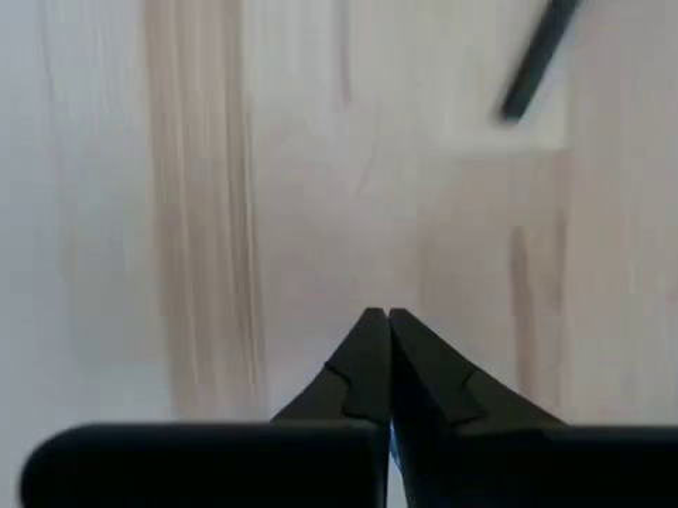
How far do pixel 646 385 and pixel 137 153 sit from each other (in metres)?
0.174

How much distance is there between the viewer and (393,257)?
13.1 centimetres

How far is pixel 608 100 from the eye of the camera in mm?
136

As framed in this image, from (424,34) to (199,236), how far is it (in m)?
0.081

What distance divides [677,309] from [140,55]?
180 mm

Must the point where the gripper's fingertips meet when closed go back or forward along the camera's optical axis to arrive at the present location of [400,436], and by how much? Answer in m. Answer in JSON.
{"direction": "back", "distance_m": 0.020}

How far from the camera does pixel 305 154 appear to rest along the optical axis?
12.3cm

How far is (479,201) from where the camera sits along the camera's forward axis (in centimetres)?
13.3

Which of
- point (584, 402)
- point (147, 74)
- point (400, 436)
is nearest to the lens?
point (400, 436)

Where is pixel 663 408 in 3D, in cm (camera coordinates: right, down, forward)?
(11.2, 5.3, 15.6)

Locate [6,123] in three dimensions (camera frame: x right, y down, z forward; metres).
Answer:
(-0.079, -0.031, 0.110)

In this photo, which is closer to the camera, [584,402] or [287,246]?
[287,246]

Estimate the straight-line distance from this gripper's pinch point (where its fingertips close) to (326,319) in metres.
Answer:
0.026

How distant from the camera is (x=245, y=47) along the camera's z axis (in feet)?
0.382

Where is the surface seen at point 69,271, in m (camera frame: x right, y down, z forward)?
(-0.068, 0.004, 0.117)

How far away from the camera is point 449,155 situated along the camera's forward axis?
5.11 inches

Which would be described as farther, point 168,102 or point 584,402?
point 584,402

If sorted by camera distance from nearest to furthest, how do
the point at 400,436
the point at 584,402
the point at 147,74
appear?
the point at 400,436 → the point at 147,74 → the point at 584,402

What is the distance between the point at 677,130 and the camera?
0.142m

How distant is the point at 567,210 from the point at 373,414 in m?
0.107

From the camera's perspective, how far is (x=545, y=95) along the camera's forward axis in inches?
5.21

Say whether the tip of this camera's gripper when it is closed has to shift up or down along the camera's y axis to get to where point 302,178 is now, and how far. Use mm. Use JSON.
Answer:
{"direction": "up", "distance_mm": 38}

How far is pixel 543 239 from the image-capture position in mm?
139

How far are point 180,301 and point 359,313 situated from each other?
49 mm

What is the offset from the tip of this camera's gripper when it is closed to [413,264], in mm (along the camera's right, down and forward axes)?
(9, -15, 23)

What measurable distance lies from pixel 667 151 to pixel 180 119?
0.147 meters

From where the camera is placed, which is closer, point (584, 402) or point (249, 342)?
point (249, 342)
